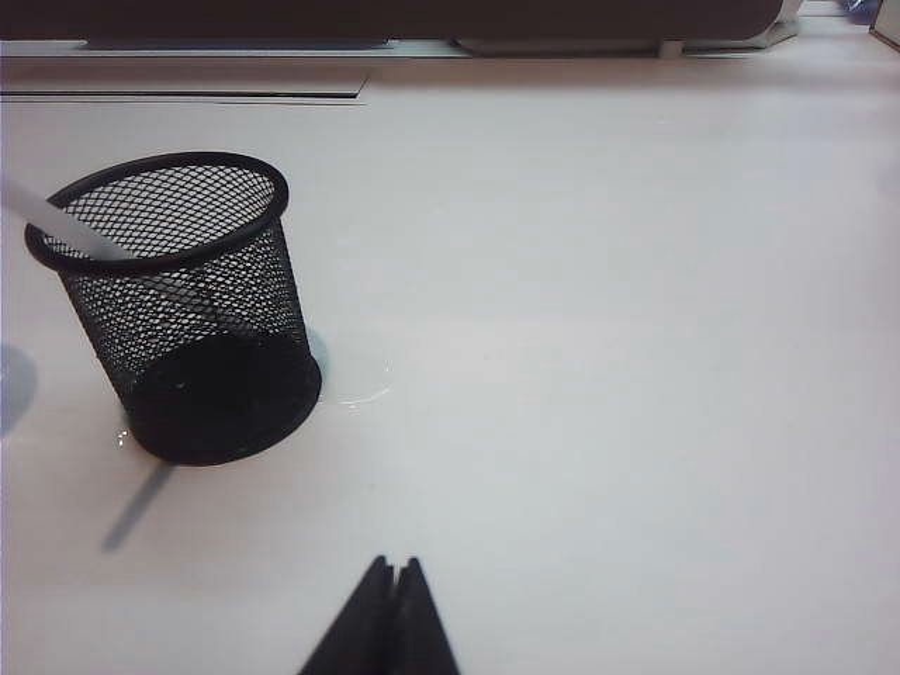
how far forward along the gripper's axis is the straw near (56, 224) relative to the finger tips 13.3 cm
Tell me the up/down offset of the straw near (56, 224) relative to the end effector's line of sight in the wrist image. up by 0.3 cm
Does the straw near (56, 224) sit on the left-hand side of the gripper in this picture? yes
